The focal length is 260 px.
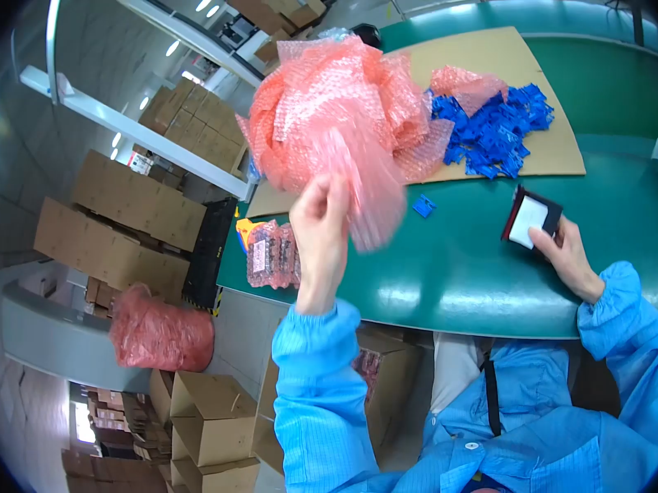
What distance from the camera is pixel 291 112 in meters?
0.437

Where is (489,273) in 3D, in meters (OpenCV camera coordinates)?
(0.245, 0.041, 0.333)

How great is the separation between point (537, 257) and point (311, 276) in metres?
0.327

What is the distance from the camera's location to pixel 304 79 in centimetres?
40.6

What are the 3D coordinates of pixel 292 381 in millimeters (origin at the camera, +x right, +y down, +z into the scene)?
(-48, 176, 298)

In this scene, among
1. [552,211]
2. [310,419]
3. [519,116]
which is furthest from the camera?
[519,116]

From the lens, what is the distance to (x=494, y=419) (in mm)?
315

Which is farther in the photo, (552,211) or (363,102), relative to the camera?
(363,102)

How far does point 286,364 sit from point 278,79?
571 mm

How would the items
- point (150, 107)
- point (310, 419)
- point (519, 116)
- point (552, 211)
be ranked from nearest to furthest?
point (552, 211), point (310, 419), point (519, 116), point (150, 107)

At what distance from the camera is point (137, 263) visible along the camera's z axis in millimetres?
2077

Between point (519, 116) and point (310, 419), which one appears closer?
point (310, 419)

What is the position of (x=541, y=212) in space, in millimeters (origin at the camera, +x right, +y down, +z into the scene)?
(251, -40, 220)

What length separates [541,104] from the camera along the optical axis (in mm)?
294

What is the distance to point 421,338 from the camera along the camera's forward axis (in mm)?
1001

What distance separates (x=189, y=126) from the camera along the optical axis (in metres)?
2.063

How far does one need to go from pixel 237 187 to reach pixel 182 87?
2.014 m

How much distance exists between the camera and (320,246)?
0.787 ft

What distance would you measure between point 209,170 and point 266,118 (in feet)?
0.963

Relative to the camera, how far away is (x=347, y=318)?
0.286 metres

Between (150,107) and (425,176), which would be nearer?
(425,176)

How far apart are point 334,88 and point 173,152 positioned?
494 mm

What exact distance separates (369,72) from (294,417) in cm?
57.6
